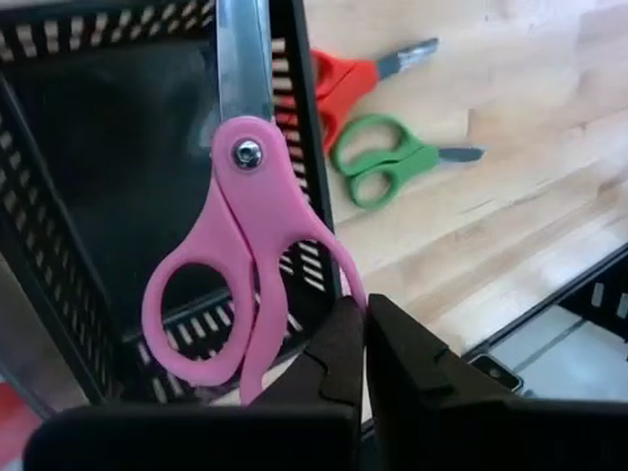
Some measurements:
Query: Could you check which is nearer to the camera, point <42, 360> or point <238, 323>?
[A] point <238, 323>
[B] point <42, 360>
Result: A
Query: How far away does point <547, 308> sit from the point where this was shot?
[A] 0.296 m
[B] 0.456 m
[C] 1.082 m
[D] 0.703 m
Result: B
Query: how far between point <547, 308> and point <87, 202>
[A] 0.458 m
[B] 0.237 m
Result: A
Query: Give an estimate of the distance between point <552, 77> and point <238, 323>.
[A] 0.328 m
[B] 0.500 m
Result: A
